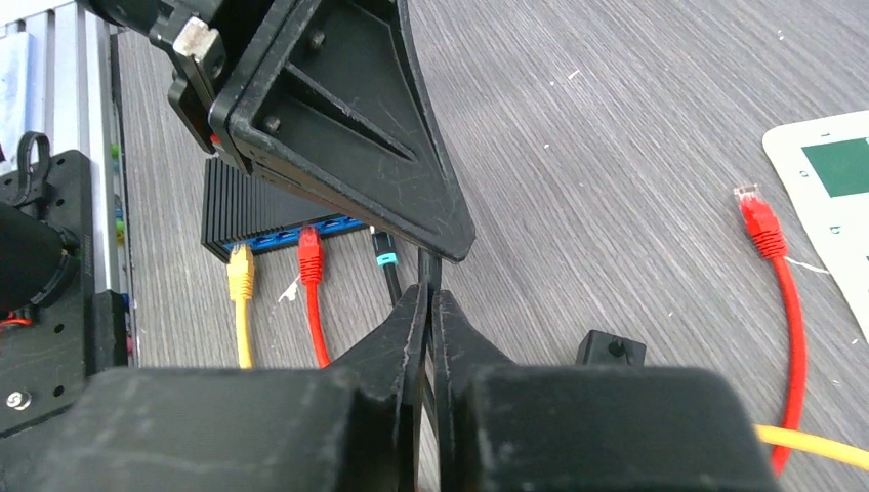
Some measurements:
**Question:** Turning the picture a quarter turn clockwise, is the yellow plug near column 240, row 277 then above or below the teal boot near column 386, row 260?
**Answer:** above

**Question:** Placing a thin print of this photo face up on a lightbox and looking down, which side would the yellow plug near column 240, row 277 appear on: left or right?
**Answer:** left

**Question:** Of the loose red plug near column 758, row 220 or the teal boot near column 386, row 260, which would a left-moving sweep hit last?
**Answer:** the teal boot

**Question:** Would turning the camera left swing it away from or toward the loose red plug near column 758, row 220?
**Answer:** away from

